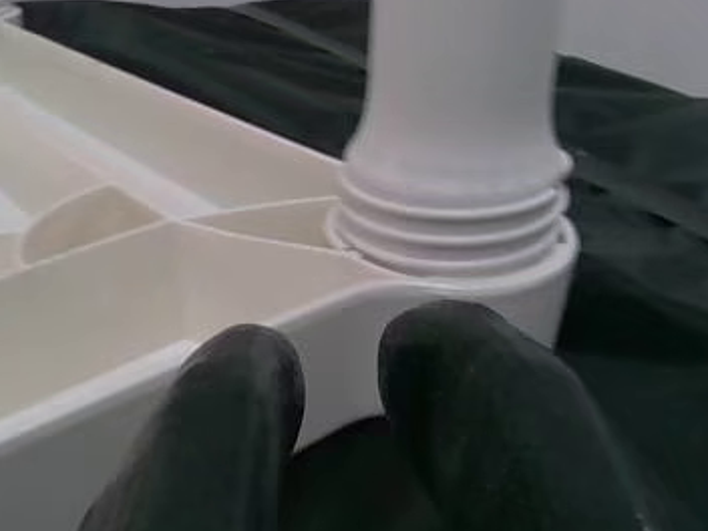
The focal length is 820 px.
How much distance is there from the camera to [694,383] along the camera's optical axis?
0.192 m

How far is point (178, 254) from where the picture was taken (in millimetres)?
185

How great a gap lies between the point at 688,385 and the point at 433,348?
0.412ft

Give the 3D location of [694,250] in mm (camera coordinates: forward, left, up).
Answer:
(257, -103, 5)

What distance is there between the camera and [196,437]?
2.61 inches

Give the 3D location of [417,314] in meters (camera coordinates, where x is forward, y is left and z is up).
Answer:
(0.098, -0.007, -0.006)

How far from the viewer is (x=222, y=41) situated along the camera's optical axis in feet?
1.556

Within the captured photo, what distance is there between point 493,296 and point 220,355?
9.3 cm

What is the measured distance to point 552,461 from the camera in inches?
2.57

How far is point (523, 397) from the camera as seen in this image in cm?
7.4

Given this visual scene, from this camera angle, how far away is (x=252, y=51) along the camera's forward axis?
462 mm

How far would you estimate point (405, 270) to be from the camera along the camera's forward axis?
0.165m

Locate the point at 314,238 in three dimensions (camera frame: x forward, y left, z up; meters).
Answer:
(0.192, 0.009, 0.006)

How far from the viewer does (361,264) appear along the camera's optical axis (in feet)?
0.523
